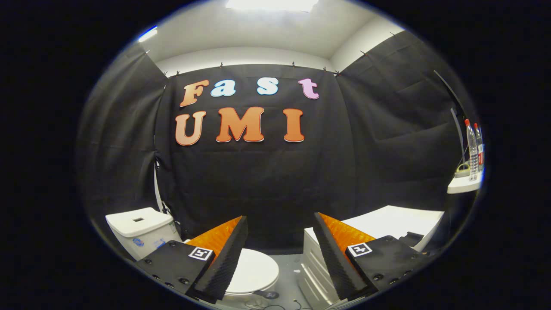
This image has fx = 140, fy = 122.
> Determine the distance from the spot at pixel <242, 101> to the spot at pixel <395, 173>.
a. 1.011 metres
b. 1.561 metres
b. 1.561 metres
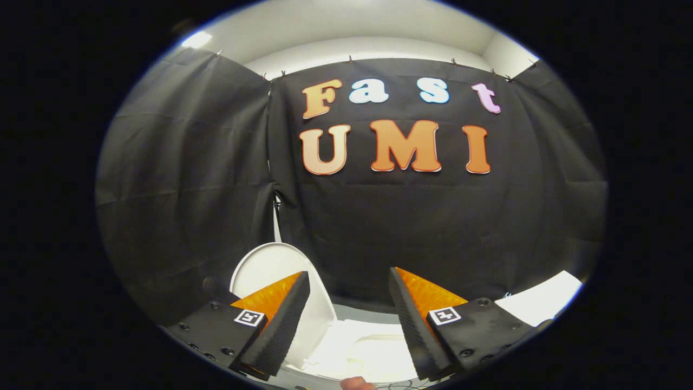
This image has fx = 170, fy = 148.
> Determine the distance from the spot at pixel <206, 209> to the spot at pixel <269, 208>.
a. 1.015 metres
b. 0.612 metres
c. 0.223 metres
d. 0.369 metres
b. 0.612 metres
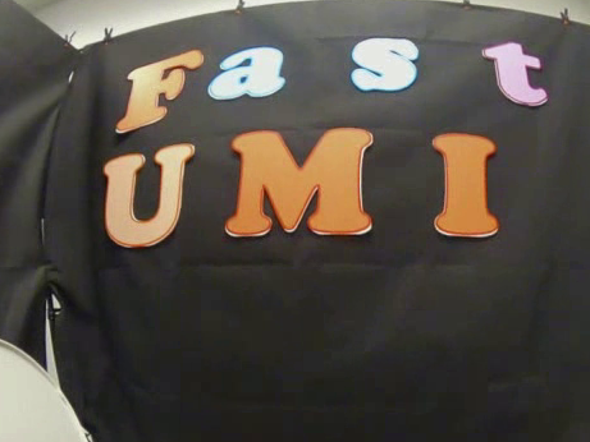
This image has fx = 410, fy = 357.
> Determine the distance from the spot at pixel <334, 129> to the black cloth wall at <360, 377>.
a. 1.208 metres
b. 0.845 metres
b. 0.845 metres
